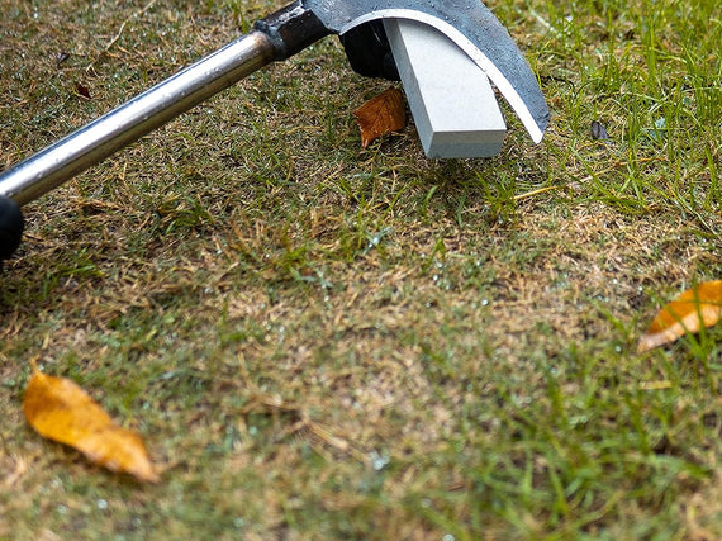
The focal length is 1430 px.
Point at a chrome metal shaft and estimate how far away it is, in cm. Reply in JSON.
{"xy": [133, 119], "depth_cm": 85.8}
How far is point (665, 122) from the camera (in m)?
0.965
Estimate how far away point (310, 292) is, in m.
0.853
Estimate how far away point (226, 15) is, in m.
1.088
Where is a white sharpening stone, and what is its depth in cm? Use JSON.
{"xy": [445, 93], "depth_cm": 88.3}
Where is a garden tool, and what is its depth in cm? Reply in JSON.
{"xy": [298, 24], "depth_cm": 89.5}
